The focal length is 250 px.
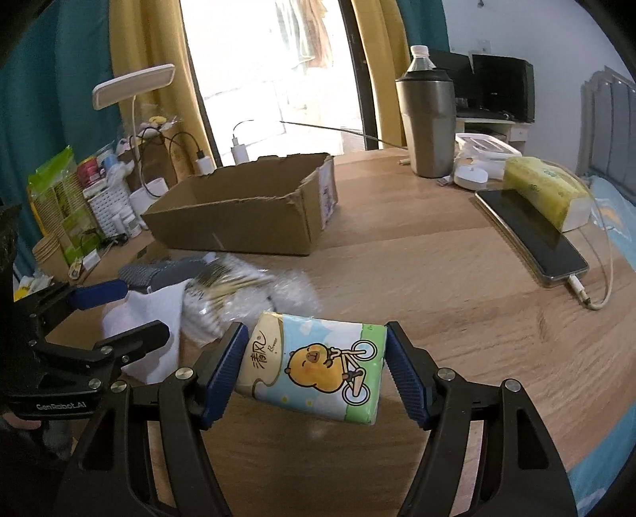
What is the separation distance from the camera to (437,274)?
0.604ft

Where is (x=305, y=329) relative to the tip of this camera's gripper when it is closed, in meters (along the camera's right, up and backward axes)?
(-0.005, 0.005, 0.021)

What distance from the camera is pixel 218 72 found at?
1.405m

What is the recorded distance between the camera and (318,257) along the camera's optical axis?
235 millimetres

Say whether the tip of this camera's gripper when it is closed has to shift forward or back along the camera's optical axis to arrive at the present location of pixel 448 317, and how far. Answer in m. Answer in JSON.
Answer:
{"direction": "forward", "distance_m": 0.022}

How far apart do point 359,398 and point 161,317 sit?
15.4 cm

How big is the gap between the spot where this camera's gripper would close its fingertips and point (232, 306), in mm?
63

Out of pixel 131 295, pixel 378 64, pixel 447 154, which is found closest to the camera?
pixel 131 295

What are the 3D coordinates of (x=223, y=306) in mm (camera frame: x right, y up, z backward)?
(-62, -32, -160)

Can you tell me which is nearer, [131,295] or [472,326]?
[472,326]

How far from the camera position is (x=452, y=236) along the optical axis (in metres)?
0.216

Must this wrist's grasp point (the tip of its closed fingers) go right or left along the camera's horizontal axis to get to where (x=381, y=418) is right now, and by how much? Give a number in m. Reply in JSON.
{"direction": "right", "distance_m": 0.036}

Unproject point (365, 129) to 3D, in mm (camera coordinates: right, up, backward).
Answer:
(273, 688, -1145)

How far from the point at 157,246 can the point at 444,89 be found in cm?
43.8

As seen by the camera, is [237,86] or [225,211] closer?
[225,211]

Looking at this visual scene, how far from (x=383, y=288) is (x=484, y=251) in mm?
108

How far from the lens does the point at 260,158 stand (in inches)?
12.41

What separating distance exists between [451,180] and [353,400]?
331 mm

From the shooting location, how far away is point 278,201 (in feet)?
0.652

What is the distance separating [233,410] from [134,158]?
58.2 centimetres

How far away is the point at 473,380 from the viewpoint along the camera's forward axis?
11.2cm

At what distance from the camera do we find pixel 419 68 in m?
0.308

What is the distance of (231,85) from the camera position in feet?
4.920

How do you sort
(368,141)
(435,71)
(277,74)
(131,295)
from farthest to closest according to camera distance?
(277,74)
(368,141)
(435,71)
(131,295)

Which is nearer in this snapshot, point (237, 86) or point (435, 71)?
point (435, 71)

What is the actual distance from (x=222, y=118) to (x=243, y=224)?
2.072 m

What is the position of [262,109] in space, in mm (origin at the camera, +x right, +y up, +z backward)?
(-437, 1264, -1747)
